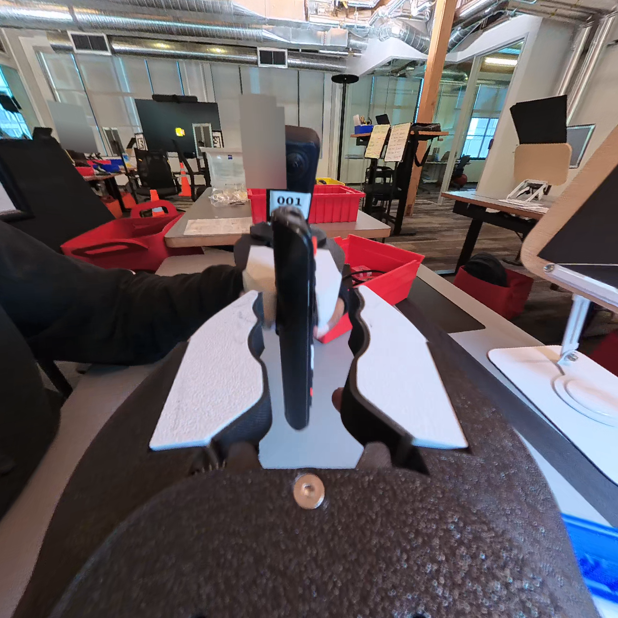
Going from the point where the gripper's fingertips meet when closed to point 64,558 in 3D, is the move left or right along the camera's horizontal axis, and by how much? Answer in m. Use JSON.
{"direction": "left", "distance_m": 0.041}

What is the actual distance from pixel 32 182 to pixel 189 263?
612 millimetres

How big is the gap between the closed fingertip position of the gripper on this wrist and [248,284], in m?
0.056

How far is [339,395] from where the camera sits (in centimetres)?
31.8

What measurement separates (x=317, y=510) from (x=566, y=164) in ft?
7.271

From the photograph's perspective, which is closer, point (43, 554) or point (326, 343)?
point (43, 554)

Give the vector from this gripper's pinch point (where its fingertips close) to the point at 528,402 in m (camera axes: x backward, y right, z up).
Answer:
(-0.211, 0.301, -0.137)

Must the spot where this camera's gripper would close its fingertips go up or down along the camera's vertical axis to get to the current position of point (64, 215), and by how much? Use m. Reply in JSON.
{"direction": "up", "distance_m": 0.316}

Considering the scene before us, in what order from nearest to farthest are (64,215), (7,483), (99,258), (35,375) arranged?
(7,483) < (35,375) < (99,258) < (64,215)

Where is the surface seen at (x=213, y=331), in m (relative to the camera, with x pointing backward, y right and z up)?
(-0.097, -0.036, -0.008)

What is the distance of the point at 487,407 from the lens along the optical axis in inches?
2.72

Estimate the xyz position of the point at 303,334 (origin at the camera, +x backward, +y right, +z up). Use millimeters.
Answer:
(-156, -3, -16)

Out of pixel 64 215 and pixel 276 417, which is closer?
pixel 276 417

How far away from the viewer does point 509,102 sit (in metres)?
3.892

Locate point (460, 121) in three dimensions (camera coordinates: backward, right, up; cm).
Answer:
(-470.8, 275.0, 339.9)

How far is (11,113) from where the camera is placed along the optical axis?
15.333 ft

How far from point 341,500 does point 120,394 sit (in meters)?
0.413

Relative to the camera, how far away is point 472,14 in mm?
3213

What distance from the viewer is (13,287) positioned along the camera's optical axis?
11.68 inches

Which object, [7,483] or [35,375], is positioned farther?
[35,375]

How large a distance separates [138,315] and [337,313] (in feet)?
0.950

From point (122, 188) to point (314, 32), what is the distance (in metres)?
4.537

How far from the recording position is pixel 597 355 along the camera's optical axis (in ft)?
4.345

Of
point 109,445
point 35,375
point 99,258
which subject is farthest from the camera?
point 99,258

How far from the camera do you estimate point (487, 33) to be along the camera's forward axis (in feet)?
13.530

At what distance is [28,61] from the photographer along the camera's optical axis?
185.46 inches

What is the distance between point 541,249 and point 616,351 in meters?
1.442
